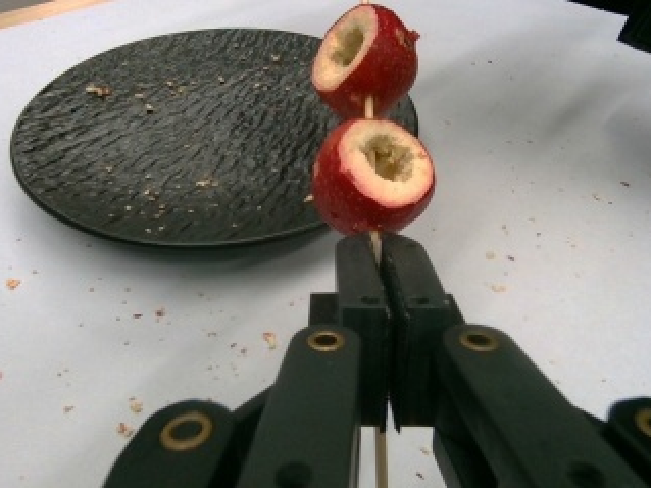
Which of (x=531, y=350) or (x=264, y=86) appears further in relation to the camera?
(x=264, y=86)

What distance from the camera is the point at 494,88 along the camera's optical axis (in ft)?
1.03

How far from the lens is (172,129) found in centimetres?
24.8

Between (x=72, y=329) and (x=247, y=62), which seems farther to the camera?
(x=247, y=62)

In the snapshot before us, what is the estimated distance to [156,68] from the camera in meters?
0.28

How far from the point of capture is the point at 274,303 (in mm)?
183

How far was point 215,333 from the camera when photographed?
173 millimetres

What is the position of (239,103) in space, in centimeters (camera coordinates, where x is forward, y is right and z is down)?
(26.9, -5.2, -8.5)

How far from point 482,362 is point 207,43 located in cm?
30.0

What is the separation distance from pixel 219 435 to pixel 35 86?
32.3 centimetres

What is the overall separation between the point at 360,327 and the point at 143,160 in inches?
7.41

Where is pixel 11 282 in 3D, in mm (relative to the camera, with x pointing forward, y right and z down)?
(185, -131, 16)

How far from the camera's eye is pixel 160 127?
0.25m

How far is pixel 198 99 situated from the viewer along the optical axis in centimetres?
27.1

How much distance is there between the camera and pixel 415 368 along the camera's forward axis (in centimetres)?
7.6

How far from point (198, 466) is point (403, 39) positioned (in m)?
0.10

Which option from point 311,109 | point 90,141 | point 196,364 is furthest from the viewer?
point 311,109

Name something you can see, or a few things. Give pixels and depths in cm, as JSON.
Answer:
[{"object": "thin wooden skewer", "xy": [374, 241], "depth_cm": 9.8}]
